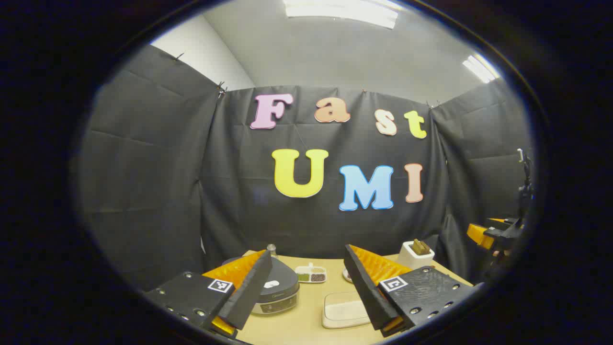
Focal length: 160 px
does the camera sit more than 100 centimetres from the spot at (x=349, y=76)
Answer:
Yep
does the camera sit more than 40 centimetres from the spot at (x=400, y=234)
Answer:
Yep
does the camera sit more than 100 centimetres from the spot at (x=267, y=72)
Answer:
Yep
